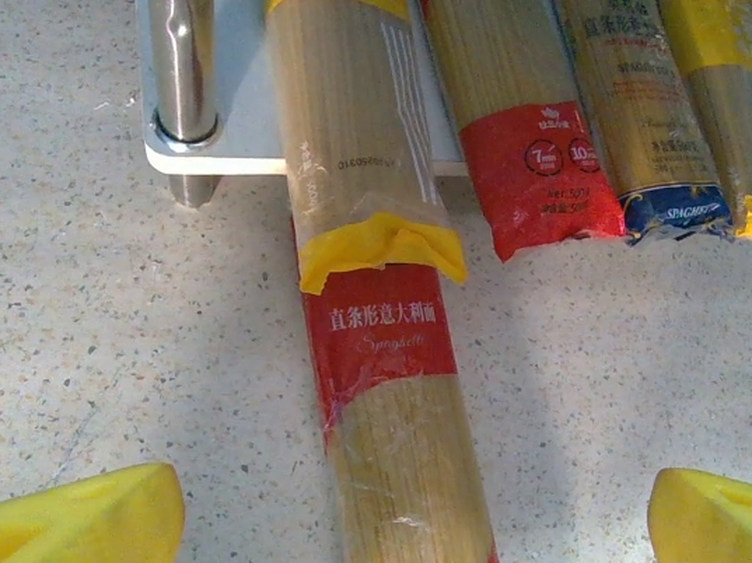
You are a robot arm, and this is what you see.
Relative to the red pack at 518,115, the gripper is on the left.
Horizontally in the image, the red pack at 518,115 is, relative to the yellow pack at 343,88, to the right.
